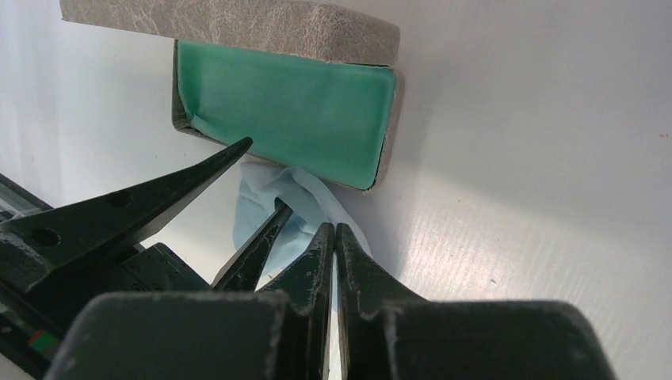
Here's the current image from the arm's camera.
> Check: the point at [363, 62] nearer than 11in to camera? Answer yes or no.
yes
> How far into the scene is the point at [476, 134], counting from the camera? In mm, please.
167mm from the camera.
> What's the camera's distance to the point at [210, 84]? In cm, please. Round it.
Roughly 24cm.
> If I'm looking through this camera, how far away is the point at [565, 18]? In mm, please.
The point at [565, 18] sits about 141mm away.
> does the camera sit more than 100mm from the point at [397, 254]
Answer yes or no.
yes
